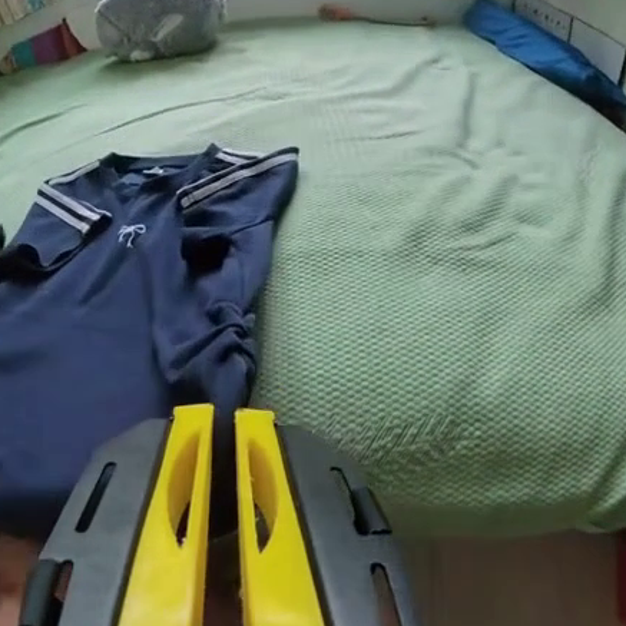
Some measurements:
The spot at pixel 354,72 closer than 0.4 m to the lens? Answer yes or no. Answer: No.
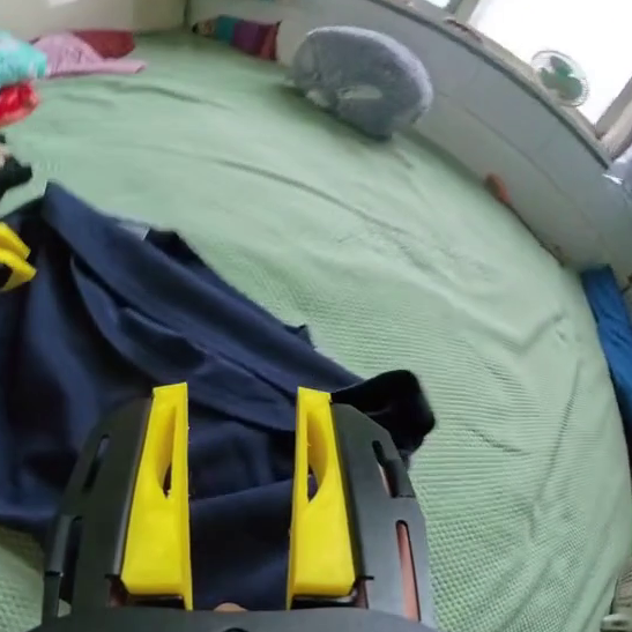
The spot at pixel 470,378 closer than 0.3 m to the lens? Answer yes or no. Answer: No.
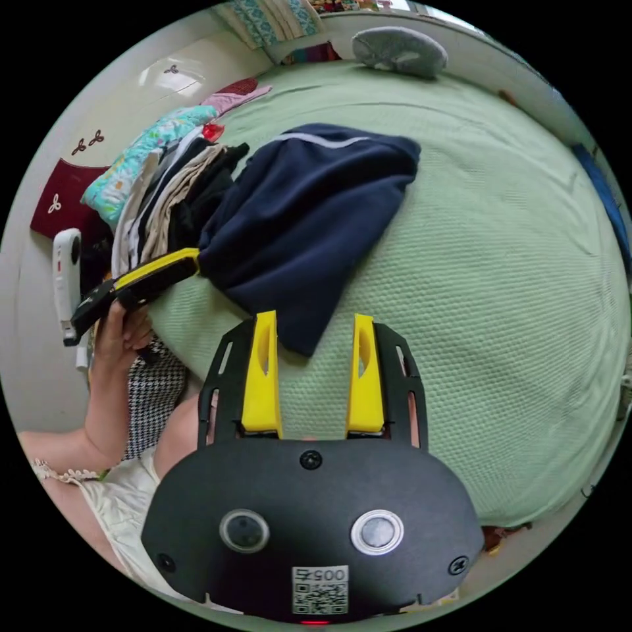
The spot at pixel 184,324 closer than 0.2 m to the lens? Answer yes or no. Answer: No.
